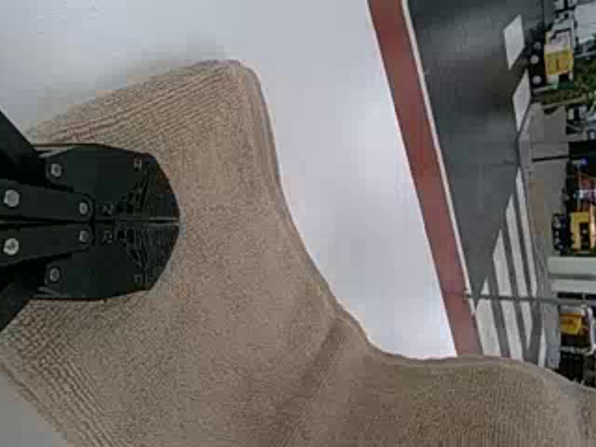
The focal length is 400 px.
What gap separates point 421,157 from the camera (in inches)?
109.71

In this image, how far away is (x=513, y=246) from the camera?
523.9 centimetres

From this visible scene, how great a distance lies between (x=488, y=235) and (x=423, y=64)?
2.183 metres

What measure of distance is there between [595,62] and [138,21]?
9.640 m

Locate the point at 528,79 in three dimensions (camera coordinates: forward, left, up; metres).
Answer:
(7.308, -4.294, 2.699)

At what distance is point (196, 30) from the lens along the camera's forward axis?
246 mm

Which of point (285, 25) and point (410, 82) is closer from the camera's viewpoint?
point (285, 25)

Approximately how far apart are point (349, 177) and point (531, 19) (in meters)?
10.010

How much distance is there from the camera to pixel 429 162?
9.498 ft

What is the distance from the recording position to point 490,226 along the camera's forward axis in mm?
4345

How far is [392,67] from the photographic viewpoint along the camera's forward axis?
2.457 meters

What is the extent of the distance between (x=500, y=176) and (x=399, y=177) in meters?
5.094

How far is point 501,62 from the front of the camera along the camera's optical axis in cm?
539.3

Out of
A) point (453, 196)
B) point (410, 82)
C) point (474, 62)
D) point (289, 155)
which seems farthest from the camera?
point (474, 62)

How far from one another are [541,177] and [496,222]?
3.774m

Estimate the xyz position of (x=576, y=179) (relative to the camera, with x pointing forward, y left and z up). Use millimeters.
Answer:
(11473, -8195, 1290)

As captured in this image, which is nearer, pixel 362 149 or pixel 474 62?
pixel 362 149

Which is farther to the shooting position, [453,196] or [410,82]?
[453,196]

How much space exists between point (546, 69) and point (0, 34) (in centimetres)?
912.3

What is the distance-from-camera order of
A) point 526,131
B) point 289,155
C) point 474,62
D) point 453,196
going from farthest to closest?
point 526,131 → point 474,62 → point 453,196 → point 289,155

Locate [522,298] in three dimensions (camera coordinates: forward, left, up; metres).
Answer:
(3.114, -1.777, -0.598)

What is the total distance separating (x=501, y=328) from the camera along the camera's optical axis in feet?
14.746

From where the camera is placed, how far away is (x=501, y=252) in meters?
4.693
